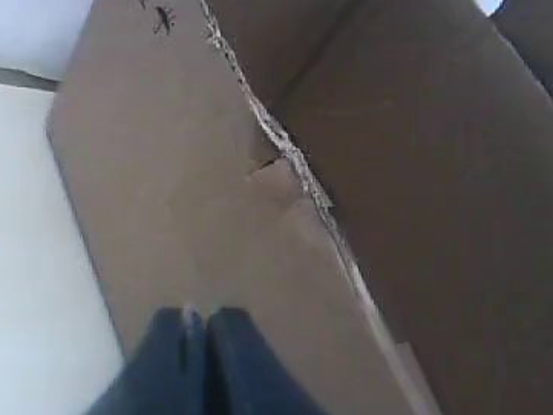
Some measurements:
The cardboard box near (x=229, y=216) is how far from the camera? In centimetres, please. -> 34.6 cm.
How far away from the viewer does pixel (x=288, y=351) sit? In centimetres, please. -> 32.3 cm.
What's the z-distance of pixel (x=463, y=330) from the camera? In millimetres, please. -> 513 mm.
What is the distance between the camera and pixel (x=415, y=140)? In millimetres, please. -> 526 mm.
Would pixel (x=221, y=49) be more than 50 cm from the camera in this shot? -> No.
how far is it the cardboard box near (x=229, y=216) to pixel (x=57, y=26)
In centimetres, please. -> 27.0 cm.
